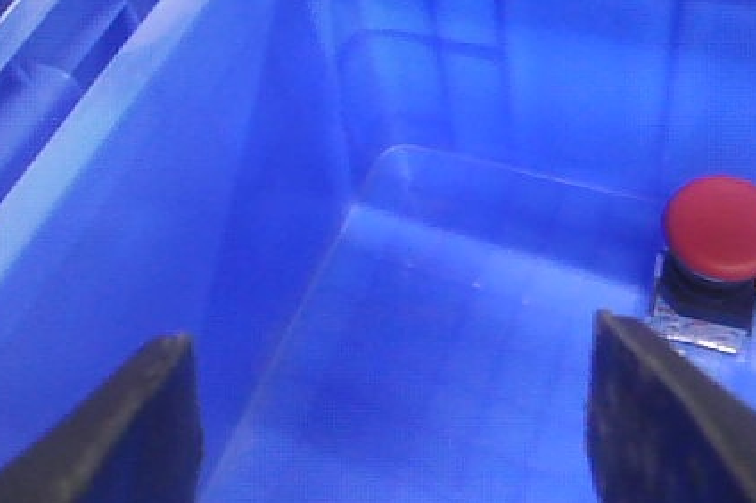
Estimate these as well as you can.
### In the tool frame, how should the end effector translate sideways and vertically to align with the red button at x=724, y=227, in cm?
right by 10.8 centimeters; down by 4.9 centimeters

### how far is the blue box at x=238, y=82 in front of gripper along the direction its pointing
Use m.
about 0.176 meters

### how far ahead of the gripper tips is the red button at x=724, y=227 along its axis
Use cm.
about 15.2 centimeters

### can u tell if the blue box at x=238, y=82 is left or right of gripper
left

